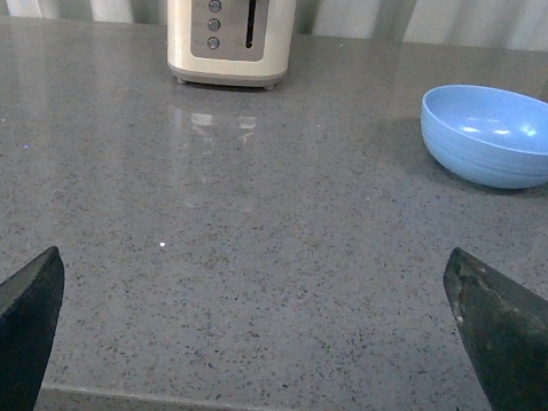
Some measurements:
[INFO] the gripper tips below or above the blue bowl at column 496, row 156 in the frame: below
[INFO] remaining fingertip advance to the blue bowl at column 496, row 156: 24.0cm
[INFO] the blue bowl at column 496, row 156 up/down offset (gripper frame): down by 10.3cm
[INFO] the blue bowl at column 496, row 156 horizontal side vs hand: right
